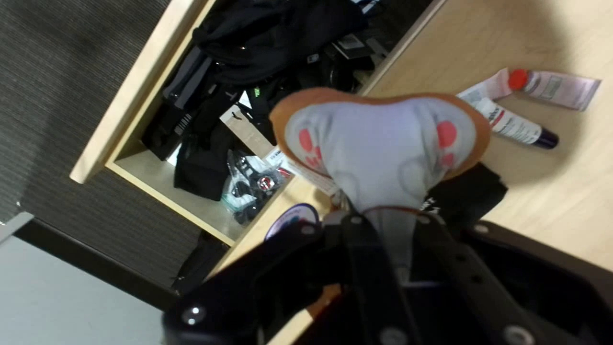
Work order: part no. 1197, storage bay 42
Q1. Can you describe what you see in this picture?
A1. Your gripper is holding a white and orange-brown plush toy above a light wooden surface with a few small tubes on it, beside an open drawer full of mostly black items.

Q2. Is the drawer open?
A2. Yes, the drawer is open.

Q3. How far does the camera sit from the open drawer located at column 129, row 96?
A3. about 16.8 inches

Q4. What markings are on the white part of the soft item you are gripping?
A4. Pinkish-red paw-like spots

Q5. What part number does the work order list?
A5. The work order lists part number 1197.

